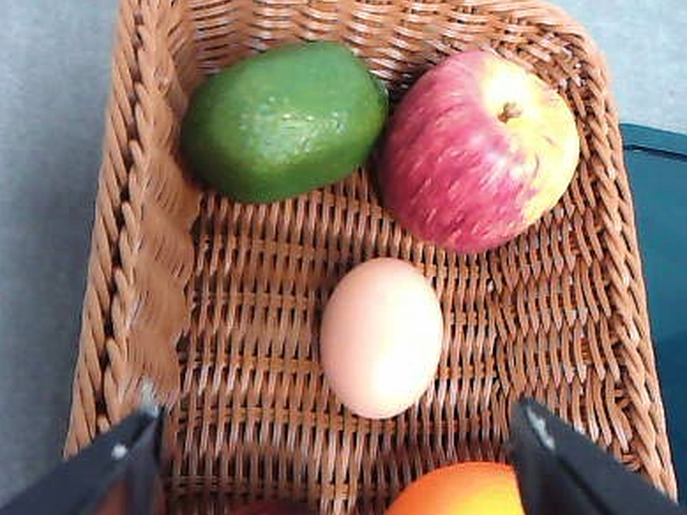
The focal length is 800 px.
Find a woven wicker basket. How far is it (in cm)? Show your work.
Location: (207, 286)
Opposite edges: (96, 218), (641, 283)
Size in pixels = sqrt((641 - 96)^2 + (283 - 218)^2) = 549 px
Actual size: about 19.8 cm
Distance from the camera = focal length * actual size / size in pixels = 800 * 19.8 / 549 = 28.9 cm
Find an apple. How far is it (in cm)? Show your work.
Location: (477, 159)
Opposite edges: (422, 237), (530, 74)
Size in pixels = sqrt((530 - 422)^2 + (237 - 74)^2) = 196 px
Actual size: about 7.5 cm
Distance from the camera = focal length * actual size / size in pixels = 800 * 7.5 / 196 = 30.6 cm
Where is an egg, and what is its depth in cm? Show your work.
Location: (384, 327)
Opposite edges: (370, 417), (392, 260)
Size in pixels = sqrt((392 - 370)^2 + (417 - 260)^2) = 159 px
Actual size: about 5.7 cm
Distance from the camera = focal length * actual size / size in pixels = 800 * 5.7 / 159 = 28.7 cm
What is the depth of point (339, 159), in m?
0.293
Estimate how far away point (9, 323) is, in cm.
28.2
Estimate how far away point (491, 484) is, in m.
0.254
